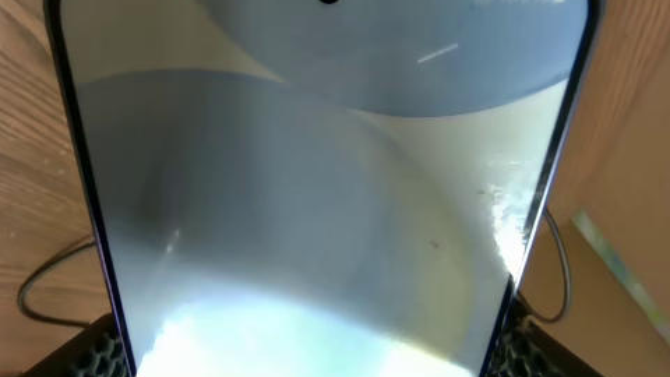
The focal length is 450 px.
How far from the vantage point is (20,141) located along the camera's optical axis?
0.713 ft

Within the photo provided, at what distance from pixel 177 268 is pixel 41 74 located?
17.0cm

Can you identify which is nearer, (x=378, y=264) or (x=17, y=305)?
(x=378, y=264)

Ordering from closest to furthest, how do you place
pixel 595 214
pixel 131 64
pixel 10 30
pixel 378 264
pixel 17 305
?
pixel 131 64 < pixel 378 264 < pixel 10 30 < pixel 17 305 < pixel 595 214

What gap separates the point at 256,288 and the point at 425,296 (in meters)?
0.03

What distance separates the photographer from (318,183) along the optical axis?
73 millimetres

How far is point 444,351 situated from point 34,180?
0.25 meters

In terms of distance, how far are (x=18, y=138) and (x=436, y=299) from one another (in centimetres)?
22.6

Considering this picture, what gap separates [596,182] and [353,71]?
2.647 ft

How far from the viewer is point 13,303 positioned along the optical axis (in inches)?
13.43

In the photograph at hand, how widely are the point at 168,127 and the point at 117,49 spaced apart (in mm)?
13

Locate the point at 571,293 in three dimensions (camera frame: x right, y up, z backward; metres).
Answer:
(0.442, -0.198, -0.898)

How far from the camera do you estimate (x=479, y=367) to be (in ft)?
0.32

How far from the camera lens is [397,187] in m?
0.07

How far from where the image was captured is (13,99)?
0.20 m

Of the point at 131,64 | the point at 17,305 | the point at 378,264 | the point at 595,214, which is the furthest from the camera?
the point at 595,214

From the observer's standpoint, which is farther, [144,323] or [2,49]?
[2,49]

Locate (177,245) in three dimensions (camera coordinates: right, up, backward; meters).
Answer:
(-0.027, -0.010, -0.076)

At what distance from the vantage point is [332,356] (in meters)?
0.09

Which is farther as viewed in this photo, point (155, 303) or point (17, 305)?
point (17, 305)

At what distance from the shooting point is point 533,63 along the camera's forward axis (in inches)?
2.59

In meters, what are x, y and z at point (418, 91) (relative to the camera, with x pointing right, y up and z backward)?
(0.012, 0.014, -0.067)

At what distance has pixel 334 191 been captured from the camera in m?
0.07
